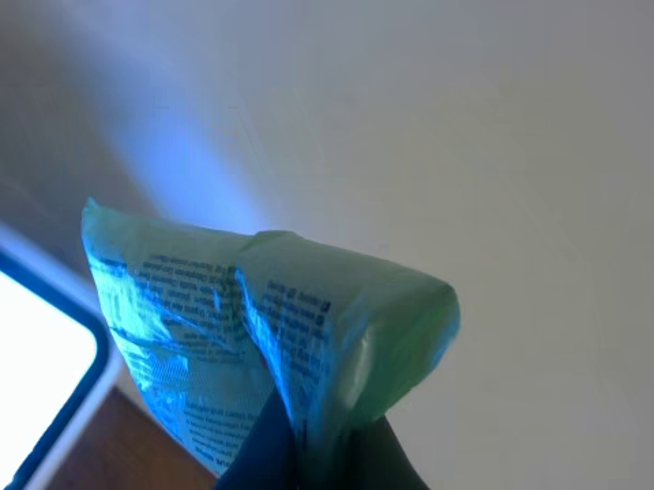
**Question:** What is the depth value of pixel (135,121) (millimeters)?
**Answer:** 158 mm

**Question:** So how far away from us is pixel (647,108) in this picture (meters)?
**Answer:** 0.125 m

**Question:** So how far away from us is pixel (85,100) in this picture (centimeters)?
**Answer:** 15.7 cm

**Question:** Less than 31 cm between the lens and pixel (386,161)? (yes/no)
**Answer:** yes

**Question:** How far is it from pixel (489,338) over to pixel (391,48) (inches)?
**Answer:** 4.8 in

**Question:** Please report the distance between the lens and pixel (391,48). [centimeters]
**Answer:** 12.9 cm

